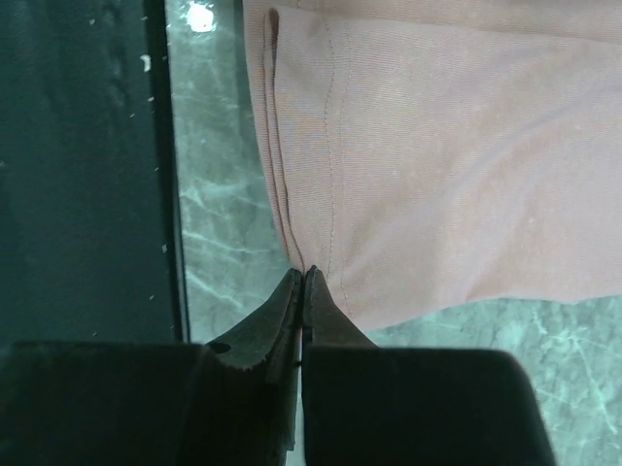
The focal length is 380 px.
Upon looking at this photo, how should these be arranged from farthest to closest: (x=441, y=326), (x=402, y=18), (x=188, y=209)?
1. (x=441, y=326)
2. (x=188, y=209)
3. (x=402, y=18)

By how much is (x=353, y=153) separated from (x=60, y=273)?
14.4 centimetres

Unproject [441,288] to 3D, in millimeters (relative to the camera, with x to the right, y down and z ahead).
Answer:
(62, 29, 192)

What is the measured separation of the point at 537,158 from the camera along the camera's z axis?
17.5 centimetres

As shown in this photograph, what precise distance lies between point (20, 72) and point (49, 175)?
0.131 ft

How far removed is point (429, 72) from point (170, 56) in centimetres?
10.5

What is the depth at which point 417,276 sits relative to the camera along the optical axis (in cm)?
18.8

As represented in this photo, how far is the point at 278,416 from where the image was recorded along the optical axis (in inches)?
2.45

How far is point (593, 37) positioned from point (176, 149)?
7.16 inches

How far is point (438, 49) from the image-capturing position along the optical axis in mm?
155

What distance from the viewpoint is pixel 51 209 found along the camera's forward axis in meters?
0.163

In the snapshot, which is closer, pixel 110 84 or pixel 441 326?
pixel 110 84

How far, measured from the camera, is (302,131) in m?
0.160

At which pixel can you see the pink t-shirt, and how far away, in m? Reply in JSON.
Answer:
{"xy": [437, 146], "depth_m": 0.168}

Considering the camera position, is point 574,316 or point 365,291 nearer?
point 365,291

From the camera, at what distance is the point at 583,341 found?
21.7 centimetres

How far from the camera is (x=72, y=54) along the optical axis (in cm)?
14.5

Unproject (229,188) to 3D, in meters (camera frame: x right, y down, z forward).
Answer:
(-0.039, -0.019, 0.170)
